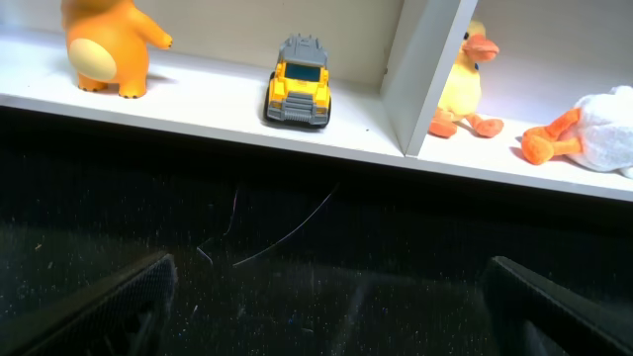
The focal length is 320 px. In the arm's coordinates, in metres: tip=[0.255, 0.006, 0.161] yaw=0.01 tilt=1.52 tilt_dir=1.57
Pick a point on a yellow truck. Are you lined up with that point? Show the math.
Yellow truck: at (298, 103)
Going straight down, the gripper lands: below the image
Gap right in the image ≈ -0.016 m
Gap up in the image ≈ 0.227 m
Image right, in the arm's axes = (cos(yaw), sin(yaw)) = (cos(0.01), sin(0.01)) = (1.000, 0.010)
Image up, in the arm's axes = (-sin(yaw), cos(yaw)) = (-0.010, 1.000)
Move = gap right × image right + gap up × image up = -0.016 × (1.000, 0.010) + 0.227 × (-0.010, 1.000) = (-0.018, 0.227) m
New position = tip + move = (0.255, 0.006) + (-0.018, 0.227) = (0.237, 0.233) m
Length of the move = √((-0.018)² + 0.227²) = 0.228 m
Lined up (within 0.02 m)? 0.228 ≥ 0.02, so no
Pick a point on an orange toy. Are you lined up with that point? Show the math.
Orange toy: at (111, 30)
Going straight down, the gripper lands: below the image
Gap right in the image ≈ -0.188 m
Gap up in the image ≈ 0.235 m
Image right, in the arm's axes = (cos(yaw), sin(yaw)) = (cos(0.01), sin(0.01)) = (1.000, 0.010)
Image up, in the arm's axes = (-sin(yaw), cos(yaw)) = (-0.010, 1.000)
Move = gap right × image right + gap up × image up = -0.188 × (1.000, 0.010) + 0.235 × (-0.010, 1.000) = (-0.190, 0.233) m
New position = tip + move = (0.255, 0.006) + (-0.190, 0.233) = (0.065, 0.239) m
Length of the move = √((-0.190)² + 0.233²) = 0.301 m
Lined up (within 0.02 m)? 0.301 ≥ 0.02, so no
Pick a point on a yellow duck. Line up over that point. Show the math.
Yellow duck: at (460, 98)
Going straight down, the gripper lands: below the image
Gap right in the image ≈ 0.167 m
Gap up in the image ≈ 0.303 m
Image right, in the arm's axes = (cos(yaw), sin(yaw)) = (cos(0.01), sin(0.01)) = (1.000, 0.010)
Image up, in the arm's axes = (-sin(yaw), cos(yaw)) = (-0.010, 1.000)
Move = gap right × image right + gap up × image up = 0.167 × (1.000, 0.010) + 0.303 × (-0.010, 1.000) = (0.164, 0.305) m
New position = tip + move = (0.255, 0.006) + (0.164, 0.305) = (0.419, 0.311) m
Length of the move = √(0.164² + 0.305²) = 0.346 m
Lined up to begin with (within 0.02 m)? 0.346 ≥ 0.02, so no
